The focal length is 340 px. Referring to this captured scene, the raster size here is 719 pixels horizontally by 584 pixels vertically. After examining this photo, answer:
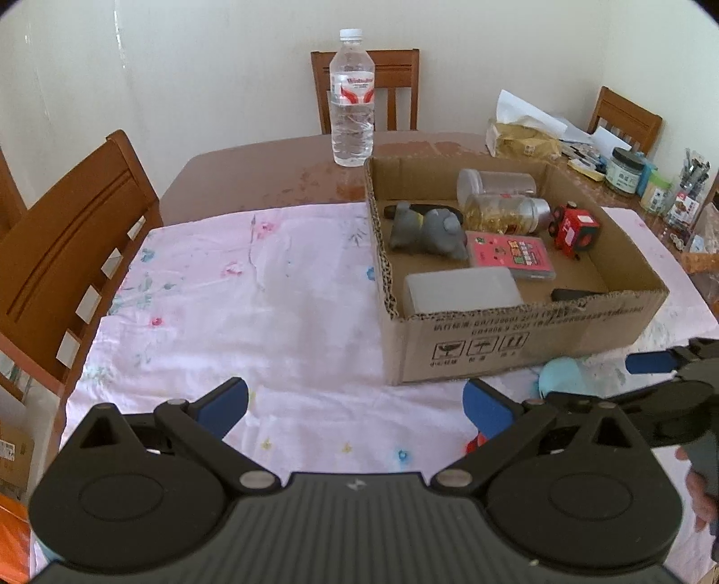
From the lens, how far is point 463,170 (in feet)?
1.136

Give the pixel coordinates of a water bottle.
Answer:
(352, 99)

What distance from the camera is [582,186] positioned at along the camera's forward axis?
47.0cm

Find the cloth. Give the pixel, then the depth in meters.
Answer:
[252, 306], 0.291 meters

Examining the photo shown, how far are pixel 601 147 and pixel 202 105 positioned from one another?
1.608 metres

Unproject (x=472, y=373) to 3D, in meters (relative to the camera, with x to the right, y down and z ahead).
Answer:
(0.086, 0.052, 0.232)

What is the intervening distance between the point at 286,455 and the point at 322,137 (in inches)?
22.56

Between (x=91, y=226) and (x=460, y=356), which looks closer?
(x=460, y=356)

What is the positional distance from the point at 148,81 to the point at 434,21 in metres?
1.091

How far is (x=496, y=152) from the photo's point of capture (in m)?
0.504

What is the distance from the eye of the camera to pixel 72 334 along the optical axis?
1.048 ft

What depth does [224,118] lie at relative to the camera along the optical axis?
42.05 inches

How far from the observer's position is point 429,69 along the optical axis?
102.0 centimetres

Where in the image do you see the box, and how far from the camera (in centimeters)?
(517,342), 20.7 centimeters

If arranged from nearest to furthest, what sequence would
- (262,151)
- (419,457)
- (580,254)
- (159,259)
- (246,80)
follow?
(419,457), (580,254), (159,259), (262,151), (246,80)

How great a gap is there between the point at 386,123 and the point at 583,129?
3.341 feet

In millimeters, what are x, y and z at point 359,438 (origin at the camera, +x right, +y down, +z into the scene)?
(3, 91, 211)

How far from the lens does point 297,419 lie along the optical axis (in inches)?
8.62

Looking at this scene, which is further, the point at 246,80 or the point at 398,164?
the point at 246,80

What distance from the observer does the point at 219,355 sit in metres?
0.255

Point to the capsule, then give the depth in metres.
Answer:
(562, 375), 0.212 metres
